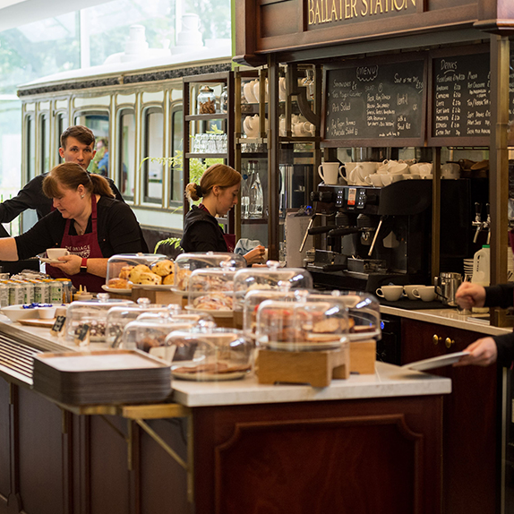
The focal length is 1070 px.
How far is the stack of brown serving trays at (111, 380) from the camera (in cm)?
295.9
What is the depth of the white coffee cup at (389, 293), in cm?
494.5
